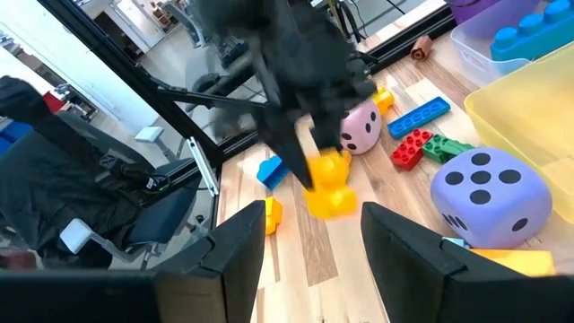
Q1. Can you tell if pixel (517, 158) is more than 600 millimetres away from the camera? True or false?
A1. False.

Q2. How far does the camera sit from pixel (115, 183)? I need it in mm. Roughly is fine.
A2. Roughly 689 millimetres from the viewpoint.

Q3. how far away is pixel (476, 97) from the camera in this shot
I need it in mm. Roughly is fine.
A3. About 373 millimetres.

